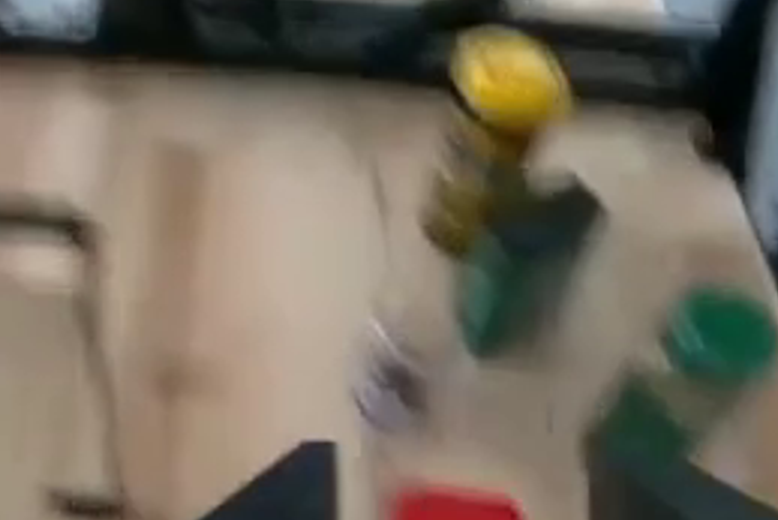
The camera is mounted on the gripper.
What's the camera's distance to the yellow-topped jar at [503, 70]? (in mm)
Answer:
Maybe 447 millimetres.
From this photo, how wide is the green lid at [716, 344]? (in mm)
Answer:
Something like 42 millimetres.
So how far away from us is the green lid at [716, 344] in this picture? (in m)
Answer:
It's roughly 0.367 metres from the lens.
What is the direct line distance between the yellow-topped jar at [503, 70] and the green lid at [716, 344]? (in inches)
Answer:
Close to 6.4 inches.
